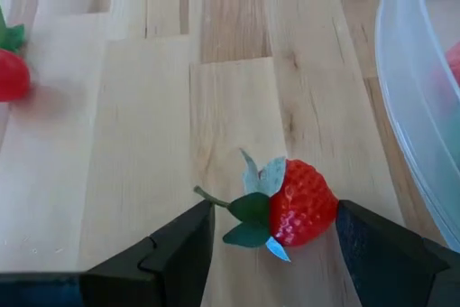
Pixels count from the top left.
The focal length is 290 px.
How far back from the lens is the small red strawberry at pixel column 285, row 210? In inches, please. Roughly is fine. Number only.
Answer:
4
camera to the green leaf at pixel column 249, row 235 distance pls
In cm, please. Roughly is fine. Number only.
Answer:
11
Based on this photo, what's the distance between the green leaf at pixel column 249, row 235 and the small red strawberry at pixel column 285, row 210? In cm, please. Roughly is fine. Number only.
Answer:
2
